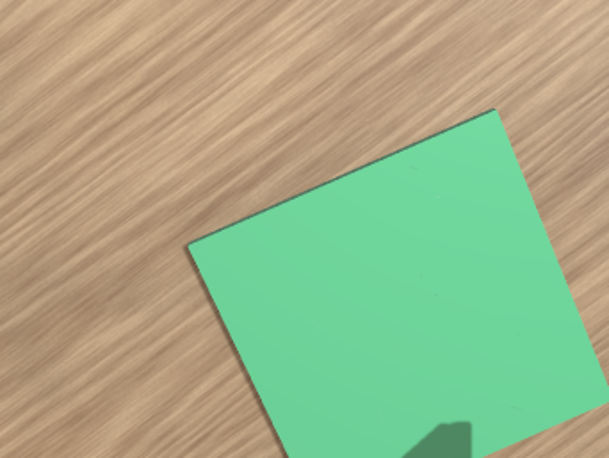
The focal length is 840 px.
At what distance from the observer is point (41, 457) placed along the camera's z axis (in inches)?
7.77

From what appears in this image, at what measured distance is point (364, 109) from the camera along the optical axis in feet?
0.594

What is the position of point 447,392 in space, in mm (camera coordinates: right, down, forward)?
(32, 37, 193)

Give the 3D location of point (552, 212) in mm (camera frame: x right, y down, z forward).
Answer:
(56, -4, 188)

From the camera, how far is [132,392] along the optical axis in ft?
0.638

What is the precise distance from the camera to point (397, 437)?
195mm

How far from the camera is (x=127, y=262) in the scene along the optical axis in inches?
7.37

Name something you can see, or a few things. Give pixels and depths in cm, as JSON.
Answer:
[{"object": "tile", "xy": [403, 318], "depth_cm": 18.9}]

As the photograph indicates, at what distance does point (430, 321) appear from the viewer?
0.189 metres

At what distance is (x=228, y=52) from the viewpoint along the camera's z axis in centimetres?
17.7

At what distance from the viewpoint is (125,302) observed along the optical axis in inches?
7.46
